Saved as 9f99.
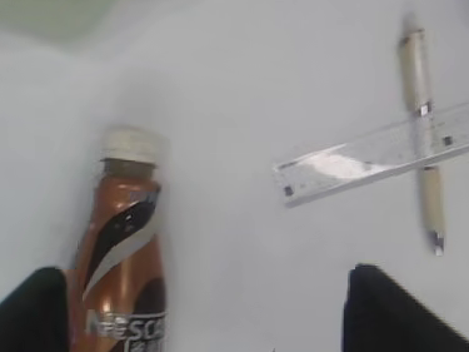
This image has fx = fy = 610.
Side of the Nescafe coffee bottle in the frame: left.
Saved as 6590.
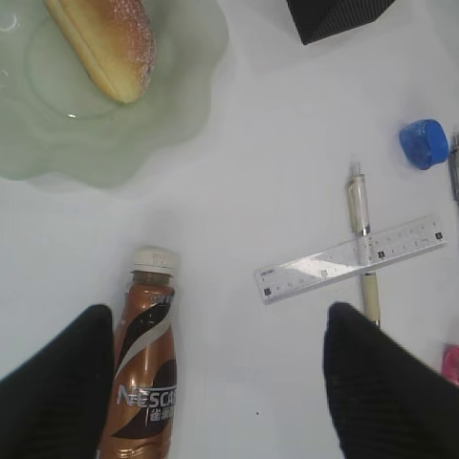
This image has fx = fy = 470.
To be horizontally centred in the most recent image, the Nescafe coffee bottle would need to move right.
